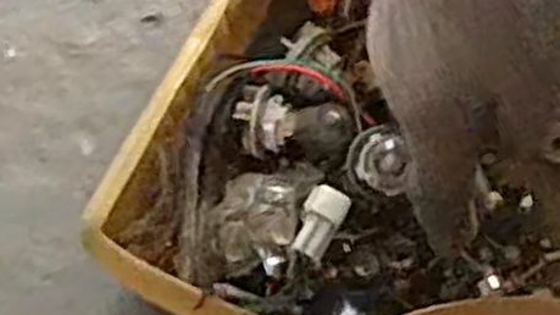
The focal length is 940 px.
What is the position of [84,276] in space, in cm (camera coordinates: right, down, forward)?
(-9.9, 6.1, 49.2)

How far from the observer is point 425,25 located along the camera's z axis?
1.058 feet

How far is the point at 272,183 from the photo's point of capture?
44.0cm

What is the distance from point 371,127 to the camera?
450 mm

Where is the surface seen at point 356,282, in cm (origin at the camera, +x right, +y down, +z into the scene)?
(3.8, 6.1, 45.8)

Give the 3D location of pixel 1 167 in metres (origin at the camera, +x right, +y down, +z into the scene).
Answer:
(-0.144, 0.006, 0.511)

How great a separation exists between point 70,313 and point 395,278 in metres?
0.166

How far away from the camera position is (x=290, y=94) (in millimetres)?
461

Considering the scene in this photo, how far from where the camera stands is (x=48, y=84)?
52.3 centimetres

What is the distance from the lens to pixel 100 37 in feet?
1.730

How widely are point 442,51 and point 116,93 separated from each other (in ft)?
0.785

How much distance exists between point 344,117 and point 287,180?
41mm

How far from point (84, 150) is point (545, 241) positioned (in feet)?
0.801

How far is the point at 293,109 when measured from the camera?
45.5 centimetres

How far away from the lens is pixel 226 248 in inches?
17.40

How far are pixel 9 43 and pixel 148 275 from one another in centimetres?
20.3

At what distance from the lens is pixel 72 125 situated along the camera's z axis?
0.513 metres
